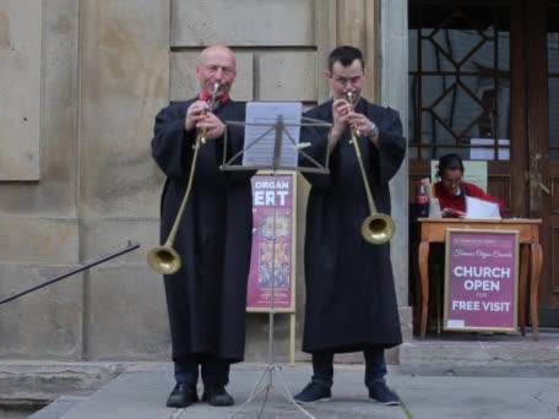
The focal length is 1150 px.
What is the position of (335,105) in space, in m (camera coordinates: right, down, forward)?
(0.29, -0.53, 5.87)

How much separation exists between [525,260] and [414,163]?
1.54m

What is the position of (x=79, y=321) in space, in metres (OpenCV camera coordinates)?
(-1.46, 0.82, 8.37)

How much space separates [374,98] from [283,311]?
1.69 m

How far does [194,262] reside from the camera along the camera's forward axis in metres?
6.22

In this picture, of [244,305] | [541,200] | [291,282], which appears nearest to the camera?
[244,305]

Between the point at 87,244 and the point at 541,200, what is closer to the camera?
the point at 87,244

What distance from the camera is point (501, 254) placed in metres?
8.63

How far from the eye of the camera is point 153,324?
837 cm

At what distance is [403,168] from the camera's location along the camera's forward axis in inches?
333

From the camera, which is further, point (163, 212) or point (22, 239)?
point (22, 239)

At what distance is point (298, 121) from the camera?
5762 mm

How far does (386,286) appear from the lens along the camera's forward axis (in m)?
6.24

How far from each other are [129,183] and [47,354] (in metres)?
1.39

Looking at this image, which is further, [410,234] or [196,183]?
[410,234]

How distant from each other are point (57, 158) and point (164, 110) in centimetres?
240

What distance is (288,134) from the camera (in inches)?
227

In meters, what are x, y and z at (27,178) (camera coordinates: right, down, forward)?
(-1.86, -0.23, 8.46)

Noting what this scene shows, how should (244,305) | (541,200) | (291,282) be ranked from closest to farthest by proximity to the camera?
1. (244,305)
2. (291,282)
3. (541,200)

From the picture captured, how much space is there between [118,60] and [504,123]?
358cm

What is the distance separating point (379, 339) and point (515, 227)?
2917 mm

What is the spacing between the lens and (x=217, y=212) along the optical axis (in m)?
6.28

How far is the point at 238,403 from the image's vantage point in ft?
21.0
